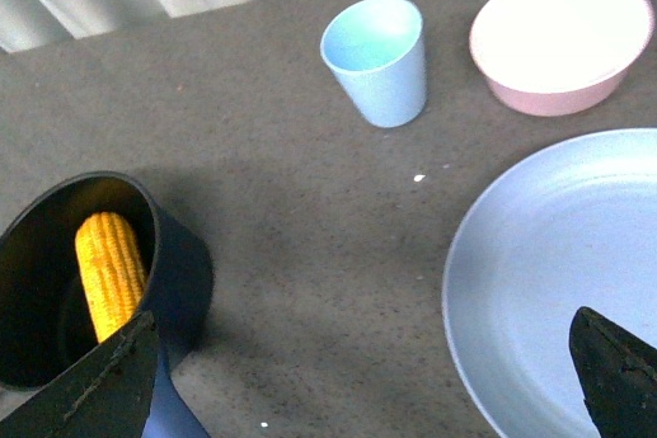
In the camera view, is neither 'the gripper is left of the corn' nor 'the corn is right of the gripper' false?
no
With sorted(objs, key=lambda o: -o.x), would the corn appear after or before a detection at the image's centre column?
after
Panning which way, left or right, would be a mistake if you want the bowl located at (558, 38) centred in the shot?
left
